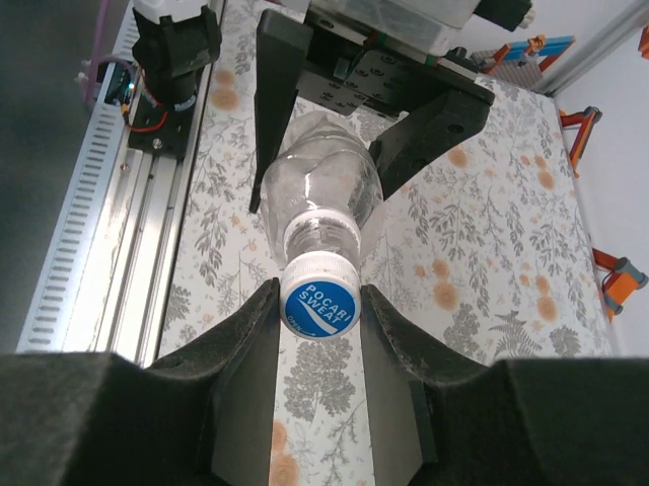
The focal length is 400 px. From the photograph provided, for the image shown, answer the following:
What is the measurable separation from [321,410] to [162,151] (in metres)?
0.382

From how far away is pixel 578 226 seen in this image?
2.463 feet

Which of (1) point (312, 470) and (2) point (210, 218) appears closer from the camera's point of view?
(1) point (312, 470)

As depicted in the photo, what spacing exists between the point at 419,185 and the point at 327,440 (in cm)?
40.4

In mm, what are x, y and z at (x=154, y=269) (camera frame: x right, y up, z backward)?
(-202, -33, -468)

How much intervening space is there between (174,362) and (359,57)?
0.153 m

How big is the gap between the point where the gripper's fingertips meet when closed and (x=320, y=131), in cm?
9.8

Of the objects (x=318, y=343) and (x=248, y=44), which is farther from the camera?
(x=248, y=44)

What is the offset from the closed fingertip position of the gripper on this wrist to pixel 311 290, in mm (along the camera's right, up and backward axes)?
(-3, 3, 15)

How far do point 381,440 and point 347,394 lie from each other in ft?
1.371

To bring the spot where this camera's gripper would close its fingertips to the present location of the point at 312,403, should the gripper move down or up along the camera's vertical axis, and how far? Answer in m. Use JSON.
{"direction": "down", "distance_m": 0.174}

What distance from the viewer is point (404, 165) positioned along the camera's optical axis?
0.685ft

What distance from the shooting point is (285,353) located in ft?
1.585

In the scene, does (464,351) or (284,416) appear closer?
(284,416)

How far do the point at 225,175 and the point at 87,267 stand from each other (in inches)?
7.97

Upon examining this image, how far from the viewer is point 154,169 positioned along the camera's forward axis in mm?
518

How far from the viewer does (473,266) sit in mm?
629

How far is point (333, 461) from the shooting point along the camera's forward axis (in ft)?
1.497

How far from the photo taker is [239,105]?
591 mm

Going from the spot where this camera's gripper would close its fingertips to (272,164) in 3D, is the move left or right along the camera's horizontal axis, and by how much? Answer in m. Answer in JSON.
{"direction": "left", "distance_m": 0.026}

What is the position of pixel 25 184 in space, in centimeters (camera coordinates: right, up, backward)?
(-34.5, 6.5, -45.4)

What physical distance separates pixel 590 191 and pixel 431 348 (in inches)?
34.85

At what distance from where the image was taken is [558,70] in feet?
2.888

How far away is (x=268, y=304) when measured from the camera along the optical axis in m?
0.119

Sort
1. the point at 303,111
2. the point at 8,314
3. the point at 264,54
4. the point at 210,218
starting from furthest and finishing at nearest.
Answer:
the point at 303,111 > the point at 210,218 > the point at 8,314 > the point at 264,54

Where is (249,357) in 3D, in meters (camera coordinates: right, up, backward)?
(-0.016, -0.025, -0.085)

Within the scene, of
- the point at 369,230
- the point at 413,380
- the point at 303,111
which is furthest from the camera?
the point at 303,111
